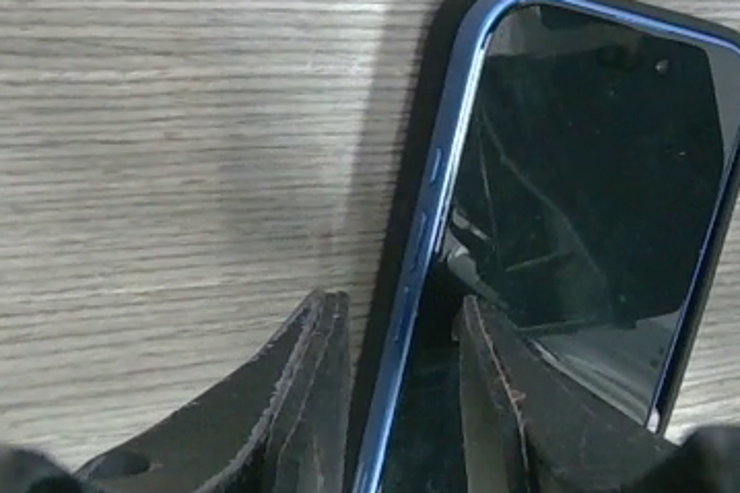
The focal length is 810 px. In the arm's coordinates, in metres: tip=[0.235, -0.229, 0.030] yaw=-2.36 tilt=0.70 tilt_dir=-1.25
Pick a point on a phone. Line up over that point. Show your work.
Phone: at (586, 120)
Spot straight below the gripper: (387, 300)
Offset right in the picture ≈ 0.039 m
Offset up in the picture ≈ 0.033 m
Picture right, in the arm's axes = (cos(yaw), sin(yaw)) = (cos(-2.36), sin(-2.36)) = (-0.710, -0.704)
Picture up, in the arm's axes = (-sin(yaw), cos(yaw)) = (0.704, -0.710)
Move = offset right × picture right + offset up × picture up = 0.039 × (-0.710, -0.704) + 0.033 × (0.704, -0.710) = (-0.004, -0.051) m
Target = tip + move = (0.235, -0.229) + (-0.004, -0.051) = (0.231, -0.280) m
Distance to move = √((-0.004)² + (-0.051)²) = 0.051 m
Lined up before the move (within 0.02 m)? 0.051 ≥ 0.02, so no
